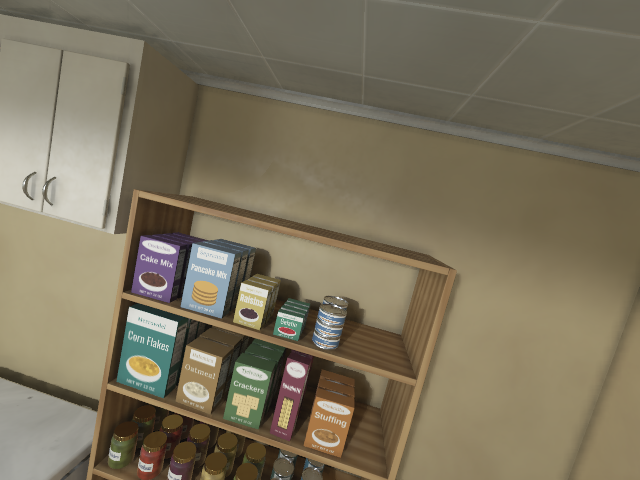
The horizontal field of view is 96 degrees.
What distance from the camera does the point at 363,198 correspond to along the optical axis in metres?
1.11

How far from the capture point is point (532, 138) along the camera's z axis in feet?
3.23

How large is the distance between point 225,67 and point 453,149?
868mm

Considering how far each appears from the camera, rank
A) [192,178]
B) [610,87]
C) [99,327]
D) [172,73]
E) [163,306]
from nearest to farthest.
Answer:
[610,87] → [163,306] → [172,73] → [192,178] → [99,327]

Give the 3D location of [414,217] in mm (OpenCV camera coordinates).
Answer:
(357, -85, 1086)

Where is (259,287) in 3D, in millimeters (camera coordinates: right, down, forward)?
(-184, 145, 874)

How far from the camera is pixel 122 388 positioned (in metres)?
0.95

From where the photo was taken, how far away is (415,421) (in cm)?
114.7

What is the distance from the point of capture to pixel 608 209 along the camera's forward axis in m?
0.99

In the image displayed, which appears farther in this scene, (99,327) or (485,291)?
(99,327)

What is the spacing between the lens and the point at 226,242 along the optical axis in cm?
102.5

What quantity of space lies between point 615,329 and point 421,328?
75.0 centimetres

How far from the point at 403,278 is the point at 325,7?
34.28 inches

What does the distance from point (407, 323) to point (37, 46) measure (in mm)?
1522

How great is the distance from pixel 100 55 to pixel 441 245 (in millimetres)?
1293

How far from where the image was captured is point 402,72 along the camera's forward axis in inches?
30.35

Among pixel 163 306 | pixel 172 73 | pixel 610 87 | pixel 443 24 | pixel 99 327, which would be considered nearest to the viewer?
pixel 443 24

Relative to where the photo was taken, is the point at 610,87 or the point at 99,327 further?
the point at 99,327

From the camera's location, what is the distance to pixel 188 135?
116.9cm

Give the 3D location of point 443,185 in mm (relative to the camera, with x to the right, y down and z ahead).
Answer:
(457, -202, 1063)

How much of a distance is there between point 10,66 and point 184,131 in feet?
1.69

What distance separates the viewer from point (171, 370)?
0.95 m

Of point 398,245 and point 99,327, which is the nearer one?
point 398,245
